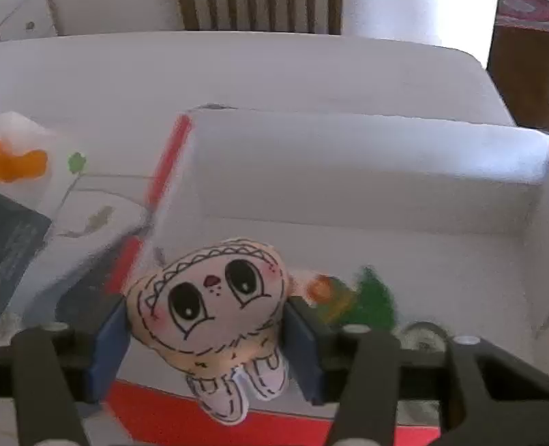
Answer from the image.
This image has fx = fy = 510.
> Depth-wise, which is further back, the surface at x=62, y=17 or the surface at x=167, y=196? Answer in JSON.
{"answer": "surface at x=62, y=17"}
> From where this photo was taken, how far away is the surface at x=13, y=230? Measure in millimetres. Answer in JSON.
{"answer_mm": 175}
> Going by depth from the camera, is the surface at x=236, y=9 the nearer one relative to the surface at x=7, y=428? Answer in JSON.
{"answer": false}
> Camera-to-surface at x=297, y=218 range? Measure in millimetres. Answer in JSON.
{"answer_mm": 414}
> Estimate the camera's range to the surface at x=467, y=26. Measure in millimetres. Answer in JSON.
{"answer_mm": 1276}
